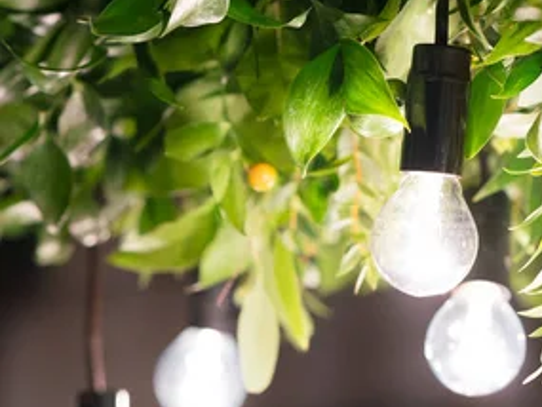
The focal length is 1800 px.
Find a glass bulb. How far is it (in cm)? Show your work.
Position in the image: (425, 234)
Opposite edges: (417, 295), (434, 174)
Span in pixels = sqrt((434 - 417)^2 + (295 - 174)^2) = 122 px
Actual span: about 5.6 cm
Distance from the camera = focal length * actual span / span in pixels = 1800 * 5.6 / 122 = 82.6 cm
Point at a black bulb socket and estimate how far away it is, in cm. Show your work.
Position in the image: (436, 109)
Opposite edges: (432, 172), (442, 44)
Span in pixels = sqrt((442 - 432)^2 + (172 - 44)^2) = 128 px
Actual span: about 5.7 cm
Distance from the camera = focal length * actual span / span in pixels = 1800 * 5.7 / 128 = 80.2 cm
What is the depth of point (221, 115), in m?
0.944
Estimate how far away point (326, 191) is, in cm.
97.0
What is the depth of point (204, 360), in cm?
109.4
